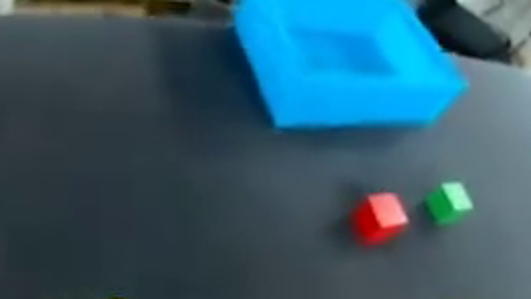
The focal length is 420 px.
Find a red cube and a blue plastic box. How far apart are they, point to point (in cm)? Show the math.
Red cube: pixel (379, 219), depth: about 33.7 cm
Blue plastic box: pixel (339, 55), depth: about 51.1 cm
Gap in the image plane: about 17.6 cm
Depth gap = 51.1 - 33.7 = 17.4 cm
Distance = sqrt(gap in the image plane^2 + depth gap^2) = sqrt(17.6^2 + 17.4^2) = 24.7 cm
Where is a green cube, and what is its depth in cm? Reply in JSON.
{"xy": [447, 203], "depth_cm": 38.9}
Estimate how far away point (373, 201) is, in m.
0.345
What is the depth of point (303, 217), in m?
0.344
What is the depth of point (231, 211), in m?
0.322
